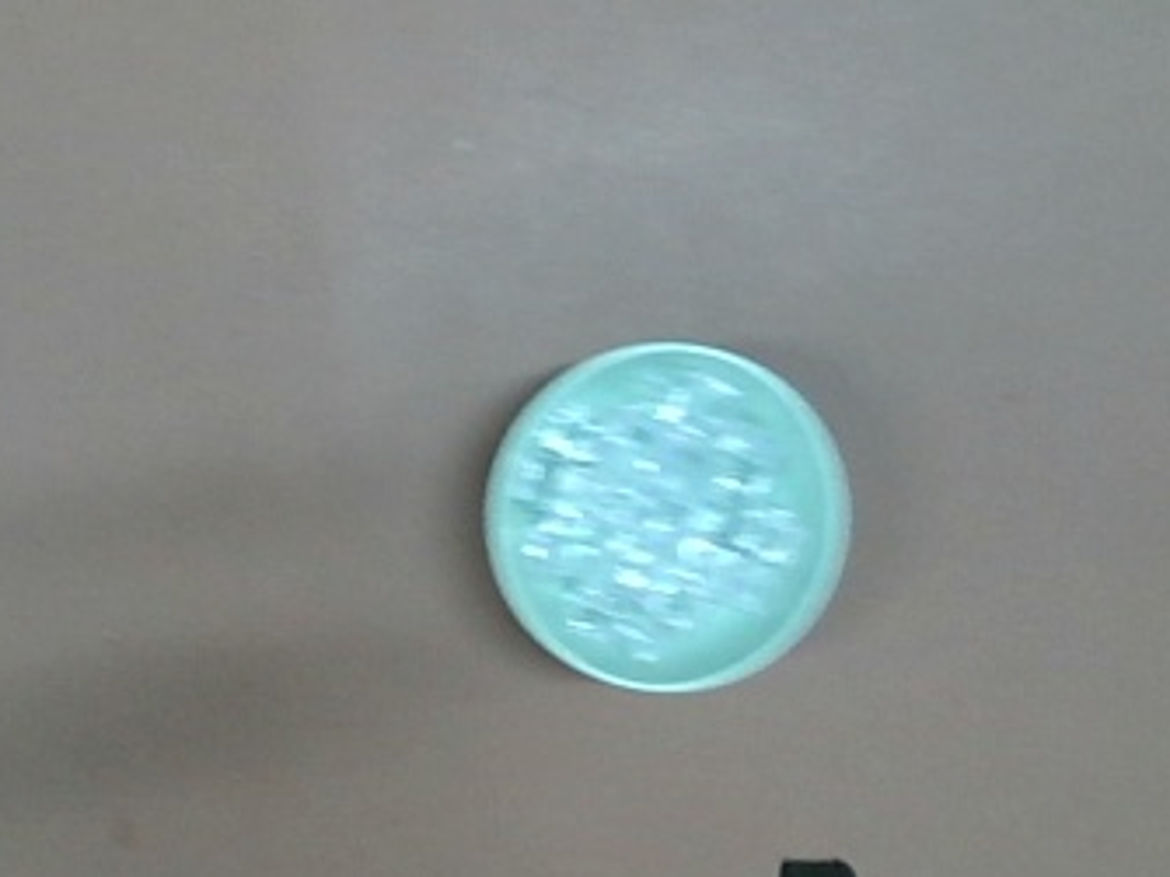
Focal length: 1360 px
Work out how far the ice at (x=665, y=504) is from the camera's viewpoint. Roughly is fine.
Estimated at 54 centimetres.

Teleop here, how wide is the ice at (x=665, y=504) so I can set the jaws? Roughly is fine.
I'd put it at 10 centimetres.

